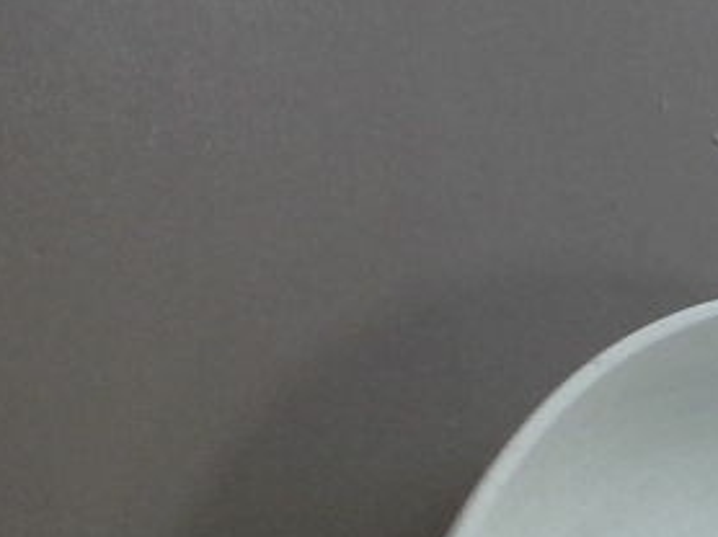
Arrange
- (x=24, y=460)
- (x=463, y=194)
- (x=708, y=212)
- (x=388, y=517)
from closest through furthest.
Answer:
(x=24, y=460) → (x=388, y=517) → (x=463, y=194) → (x=708, y=212)

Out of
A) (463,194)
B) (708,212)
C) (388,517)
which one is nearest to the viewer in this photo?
(388,517)

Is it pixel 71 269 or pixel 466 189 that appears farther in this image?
pixel 466 189

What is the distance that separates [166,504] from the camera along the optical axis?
189mm

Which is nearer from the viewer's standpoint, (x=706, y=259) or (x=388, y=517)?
(x=388, y=517)

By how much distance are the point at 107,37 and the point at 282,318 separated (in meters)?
0.06

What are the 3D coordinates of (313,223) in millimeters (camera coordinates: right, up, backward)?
(-8, 8, -213)

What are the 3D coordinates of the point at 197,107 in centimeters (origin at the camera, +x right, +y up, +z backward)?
(-2.8, 2.8, -21.1)

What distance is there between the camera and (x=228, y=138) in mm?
211

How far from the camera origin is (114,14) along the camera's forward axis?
20.9cm

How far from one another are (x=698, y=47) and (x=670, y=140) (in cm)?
2.4

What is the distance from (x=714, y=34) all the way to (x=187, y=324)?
13.5cm

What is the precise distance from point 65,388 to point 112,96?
5.1cm

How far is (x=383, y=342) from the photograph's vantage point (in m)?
0.21

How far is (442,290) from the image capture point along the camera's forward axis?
0.22 m

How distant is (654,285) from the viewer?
0.785 ft

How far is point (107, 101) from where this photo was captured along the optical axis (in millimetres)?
204

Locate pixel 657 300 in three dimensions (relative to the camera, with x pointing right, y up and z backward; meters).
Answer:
(0.059, -0.007, -0.239)

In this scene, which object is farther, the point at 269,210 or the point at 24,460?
the point at 269,210

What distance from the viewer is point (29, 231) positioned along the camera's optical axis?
7.59 inches

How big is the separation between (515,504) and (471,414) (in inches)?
1.21

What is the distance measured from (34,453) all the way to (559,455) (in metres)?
0.08

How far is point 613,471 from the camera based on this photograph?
0.676 feet
